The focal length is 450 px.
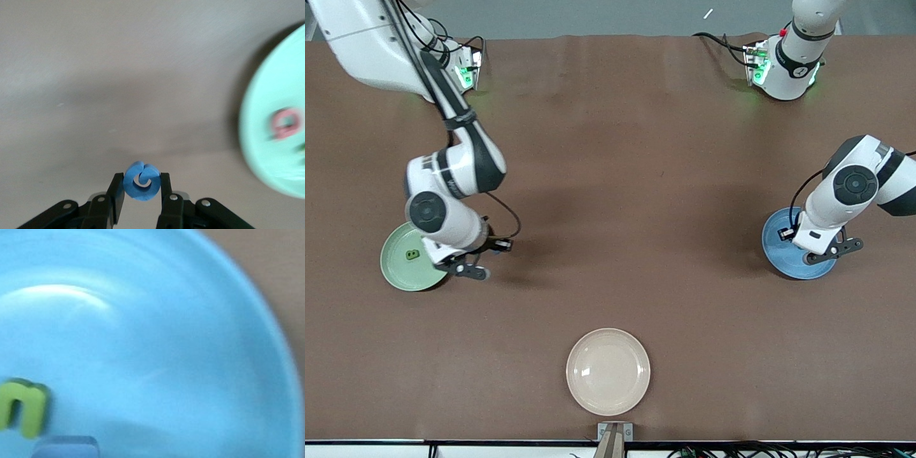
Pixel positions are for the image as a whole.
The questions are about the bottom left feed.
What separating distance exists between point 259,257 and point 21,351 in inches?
4.25

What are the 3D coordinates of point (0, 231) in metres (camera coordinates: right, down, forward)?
(-0.063, -0.046, 0.179)

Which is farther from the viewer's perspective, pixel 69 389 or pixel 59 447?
pixel 69 389

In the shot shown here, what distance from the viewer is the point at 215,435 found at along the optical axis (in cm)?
19.5

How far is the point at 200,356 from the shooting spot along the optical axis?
0.190 metres

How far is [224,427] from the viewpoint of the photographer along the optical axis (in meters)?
0.194

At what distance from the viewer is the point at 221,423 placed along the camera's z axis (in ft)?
0.637

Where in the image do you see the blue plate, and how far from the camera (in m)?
[202,325], 0.186 m

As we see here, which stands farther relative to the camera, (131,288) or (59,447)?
(131,288)

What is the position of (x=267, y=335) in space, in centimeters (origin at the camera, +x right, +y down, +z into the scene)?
(4.0, -0.3, 16.7)

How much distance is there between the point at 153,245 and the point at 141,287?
0.018m

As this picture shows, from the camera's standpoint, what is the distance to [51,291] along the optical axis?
0.617 feet

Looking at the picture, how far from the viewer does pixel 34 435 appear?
0.191 m

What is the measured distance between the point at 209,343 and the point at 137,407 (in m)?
0.042

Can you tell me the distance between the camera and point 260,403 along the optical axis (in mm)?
183

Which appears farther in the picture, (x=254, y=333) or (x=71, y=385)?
(x=71, y=385)

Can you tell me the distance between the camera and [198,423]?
19.6cm

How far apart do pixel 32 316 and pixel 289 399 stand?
10.8 centimetres
